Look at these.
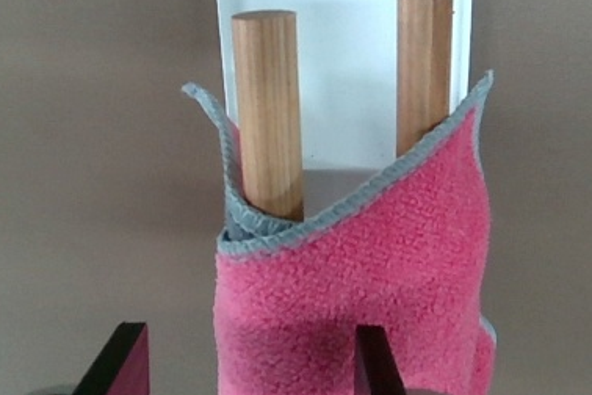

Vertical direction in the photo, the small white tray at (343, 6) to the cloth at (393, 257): down.
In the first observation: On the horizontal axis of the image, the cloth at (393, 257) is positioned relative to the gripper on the right.
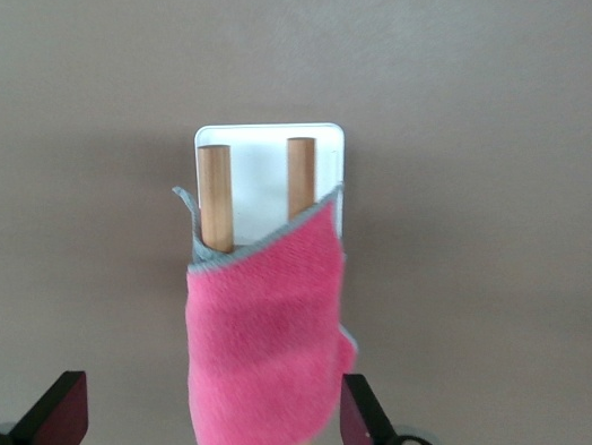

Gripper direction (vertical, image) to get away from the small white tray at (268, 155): down.
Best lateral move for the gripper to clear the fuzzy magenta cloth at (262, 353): left.
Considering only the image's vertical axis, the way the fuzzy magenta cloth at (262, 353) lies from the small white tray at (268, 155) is down.
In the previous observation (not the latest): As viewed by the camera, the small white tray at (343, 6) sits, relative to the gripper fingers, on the right.
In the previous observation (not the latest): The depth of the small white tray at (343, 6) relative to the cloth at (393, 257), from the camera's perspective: farther.
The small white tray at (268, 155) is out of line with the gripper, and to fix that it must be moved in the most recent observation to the left.
